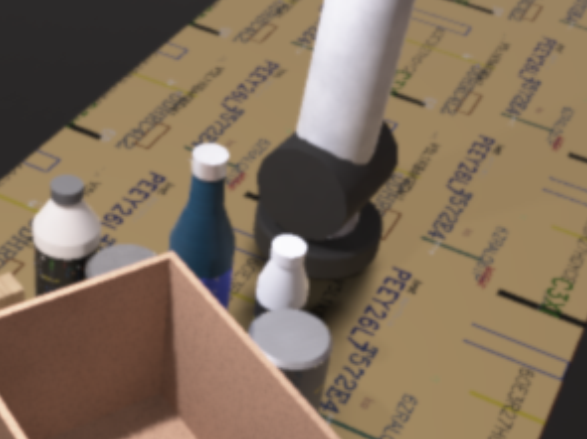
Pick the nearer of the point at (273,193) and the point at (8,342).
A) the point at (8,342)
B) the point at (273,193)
A)
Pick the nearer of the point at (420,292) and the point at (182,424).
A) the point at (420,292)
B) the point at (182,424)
B)
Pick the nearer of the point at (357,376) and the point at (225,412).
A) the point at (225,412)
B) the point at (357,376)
A)
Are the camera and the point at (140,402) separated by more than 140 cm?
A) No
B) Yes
A)
